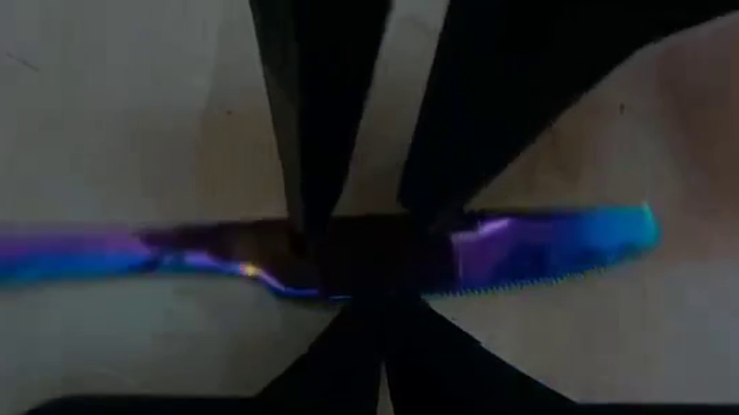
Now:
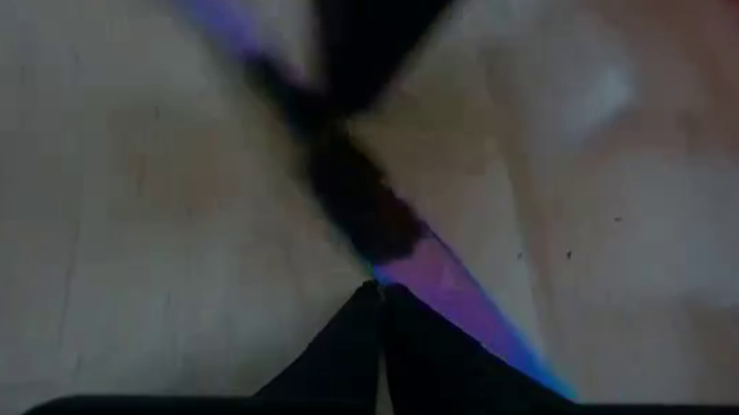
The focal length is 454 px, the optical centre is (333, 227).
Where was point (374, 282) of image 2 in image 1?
moved
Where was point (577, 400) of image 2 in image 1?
on the gripper
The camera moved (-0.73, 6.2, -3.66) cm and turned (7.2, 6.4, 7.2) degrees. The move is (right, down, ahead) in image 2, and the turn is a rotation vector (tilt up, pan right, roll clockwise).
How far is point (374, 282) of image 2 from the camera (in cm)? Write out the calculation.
In image 1: it moved, so can't triangulate
Depth by eye ≈ 10.9 cm
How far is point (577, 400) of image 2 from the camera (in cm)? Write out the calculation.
In image 1: it moves with the camera, so can't triangulate
Depth by eye ≈ 11.2 cm
